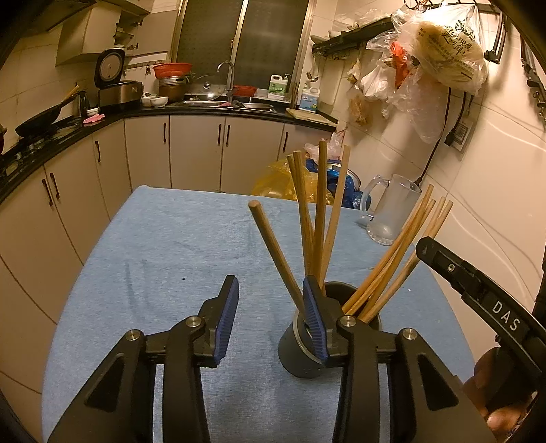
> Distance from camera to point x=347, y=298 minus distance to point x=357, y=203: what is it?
-0.636 m
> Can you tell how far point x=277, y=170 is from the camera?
0.694 m
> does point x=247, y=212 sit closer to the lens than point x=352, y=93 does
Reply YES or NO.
YES
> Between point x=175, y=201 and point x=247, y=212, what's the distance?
0.158 m
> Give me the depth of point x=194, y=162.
1.283 m
